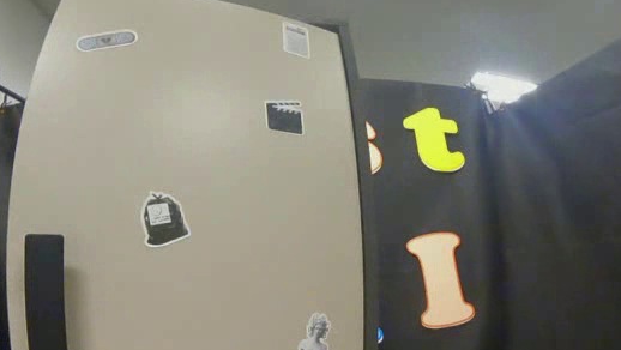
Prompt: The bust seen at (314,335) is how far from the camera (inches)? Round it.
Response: About 13 in

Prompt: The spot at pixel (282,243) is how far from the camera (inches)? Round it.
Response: About 14 in

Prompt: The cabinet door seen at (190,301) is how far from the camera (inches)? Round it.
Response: About 11 in

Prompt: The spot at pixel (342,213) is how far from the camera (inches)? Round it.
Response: About 16 in

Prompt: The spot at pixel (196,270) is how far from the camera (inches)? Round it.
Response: About 12 in

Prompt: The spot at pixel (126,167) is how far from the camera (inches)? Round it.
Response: About 11 in

